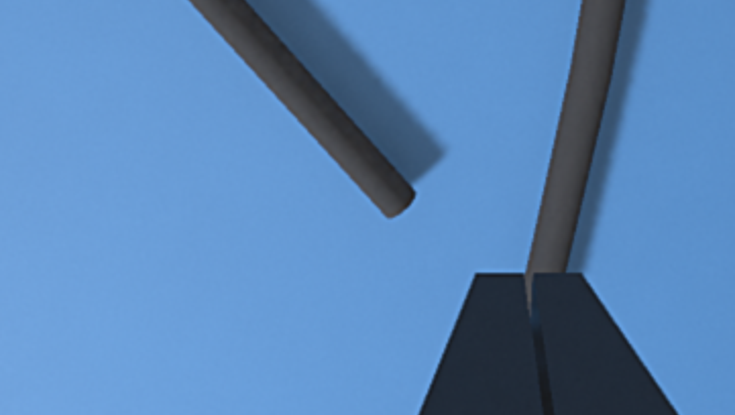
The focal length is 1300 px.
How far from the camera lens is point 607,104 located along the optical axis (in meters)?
0.171

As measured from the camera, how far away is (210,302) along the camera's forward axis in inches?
7.46

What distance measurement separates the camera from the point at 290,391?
0.197 meters

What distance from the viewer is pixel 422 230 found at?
182 mm

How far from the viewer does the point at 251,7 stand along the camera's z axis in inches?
6.44
